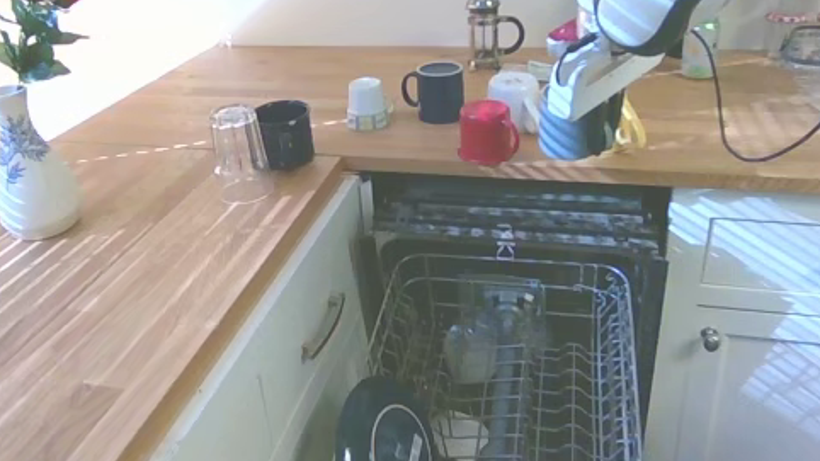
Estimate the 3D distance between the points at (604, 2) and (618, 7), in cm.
1.7
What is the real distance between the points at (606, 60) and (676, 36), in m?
0.172
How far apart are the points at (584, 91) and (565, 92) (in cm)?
2.6
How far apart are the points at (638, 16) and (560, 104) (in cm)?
19.3
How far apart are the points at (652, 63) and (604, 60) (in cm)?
11.5
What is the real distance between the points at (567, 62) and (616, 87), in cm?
10.5
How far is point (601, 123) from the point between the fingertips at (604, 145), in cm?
5.1
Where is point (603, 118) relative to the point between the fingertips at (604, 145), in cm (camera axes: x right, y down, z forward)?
-1.8, -3.6, -4.7
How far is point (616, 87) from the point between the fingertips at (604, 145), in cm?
10.8
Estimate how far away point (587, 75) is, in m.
0.797
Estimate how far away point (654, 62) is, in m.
0.882
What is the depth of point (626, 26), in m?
0.647
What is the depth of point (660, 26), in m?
0.630
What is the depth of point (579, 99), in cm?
80.6
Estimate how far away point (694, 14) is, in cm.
64.3
